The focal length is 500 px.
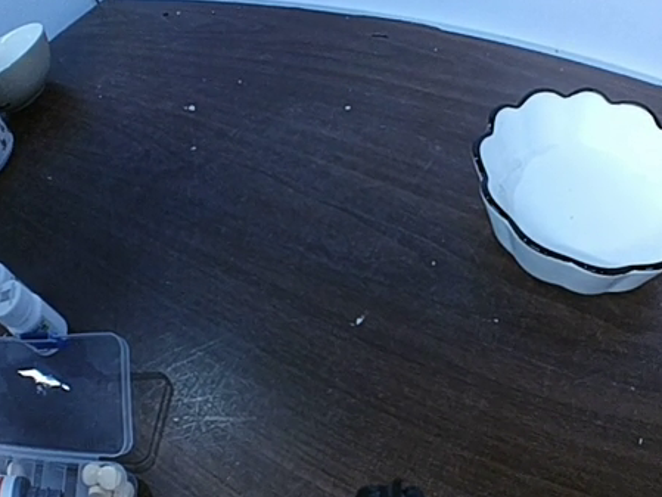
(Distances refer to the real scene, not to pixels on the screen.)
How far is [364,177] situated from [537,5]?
0.23 meters

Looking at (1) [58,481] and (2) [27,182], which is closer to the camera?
(1) [58,481]

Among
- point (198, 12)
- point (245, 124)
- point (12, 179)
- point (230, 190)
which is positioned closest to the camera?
point (230, 190)

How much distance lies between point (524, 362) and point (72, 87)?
1.679 ft

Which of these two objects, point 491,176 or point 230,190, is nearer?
point 491,176

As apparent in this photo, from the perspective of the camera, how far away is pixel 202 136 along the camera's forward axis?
0.38 m

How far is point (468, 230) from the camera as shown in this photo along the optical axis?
0.29 m

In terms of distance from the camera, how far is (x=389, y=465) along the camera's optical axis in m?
0.22

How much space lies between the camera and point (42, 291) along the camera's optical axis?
0.32m

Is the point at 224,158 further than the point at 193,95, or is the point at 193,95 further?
the point at 193,95

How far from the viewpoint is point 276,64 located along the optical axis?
42.8 centimetres

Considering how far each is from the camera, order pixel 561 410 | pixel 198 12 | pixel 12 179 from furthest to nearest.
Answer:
pixel 198 12, pixel 12 179, pixel 561 410

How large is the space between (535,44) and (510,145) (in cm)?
18.0

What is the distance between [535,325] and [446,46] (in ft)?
0.89

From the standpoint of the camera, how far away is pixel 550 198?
0.923 ft

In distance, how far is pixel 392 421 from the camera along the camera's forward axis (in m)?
0.23

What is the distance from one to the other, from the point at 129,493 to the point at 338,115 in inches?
11.38

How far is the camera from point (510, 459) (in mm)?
209

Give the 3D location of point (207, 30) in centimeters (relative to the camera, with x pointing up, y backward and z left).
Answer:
(23.3, -49.6, 13.8)

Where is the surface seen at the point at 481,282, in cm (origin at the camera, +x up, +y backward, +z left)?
(-1.9, -26.7, -8.3)

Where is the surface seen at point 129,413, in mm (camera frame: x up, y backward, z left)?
(-91, -254, 114)

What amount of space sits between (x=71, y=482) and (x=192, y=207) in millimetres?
196

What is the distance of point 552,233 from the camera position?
0.27 metres
